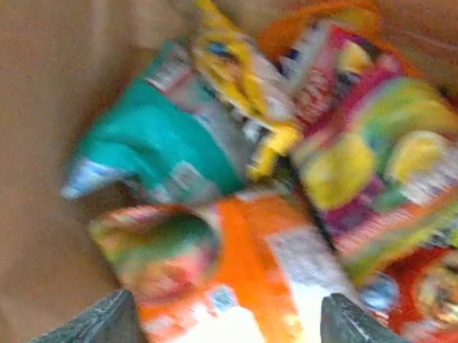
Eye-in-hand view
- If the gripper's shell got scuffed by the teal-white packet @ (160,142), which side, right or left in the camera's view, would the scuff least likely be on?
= right
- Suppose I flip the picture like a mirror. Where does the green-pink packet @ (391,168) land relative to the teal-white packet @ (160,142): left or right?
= left
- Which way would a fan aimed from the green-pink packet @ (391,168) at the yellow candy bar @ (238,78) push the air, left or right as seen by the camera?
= left
